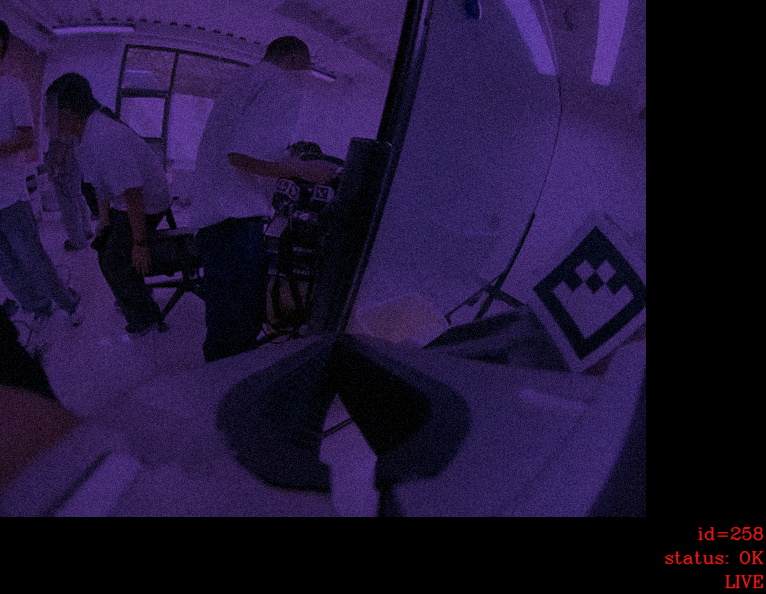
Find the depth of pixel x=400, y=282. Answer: 28.2 cm
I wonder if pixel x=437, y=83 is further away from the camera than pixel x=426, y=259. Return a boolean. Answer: False
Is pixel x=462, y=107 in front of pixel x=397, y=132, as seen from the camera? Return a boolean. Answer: False
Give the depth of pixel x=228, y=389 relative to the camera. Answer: 5.6 cm
